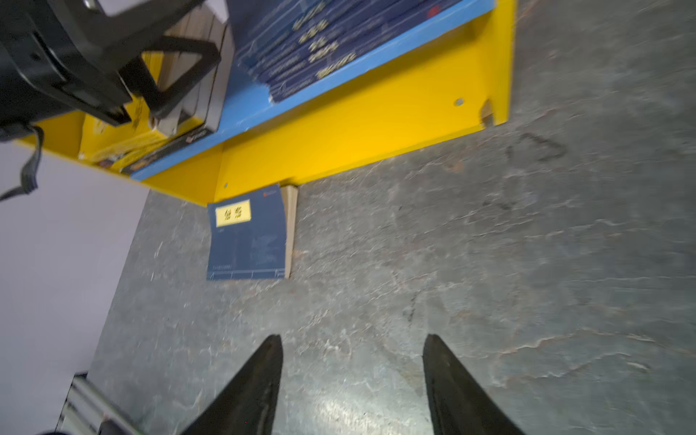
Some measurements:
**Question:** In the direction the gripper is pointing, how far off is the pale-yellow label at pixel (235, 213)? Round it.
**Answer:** ~31 centimetres.

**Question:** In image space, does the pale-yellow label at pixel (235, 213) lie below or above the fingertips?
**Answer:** Above.

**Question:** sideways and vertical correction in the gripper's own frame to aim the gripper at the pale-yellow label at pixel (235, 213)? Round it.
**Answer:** Left by 20 centimetres / down by 10 centimetres.

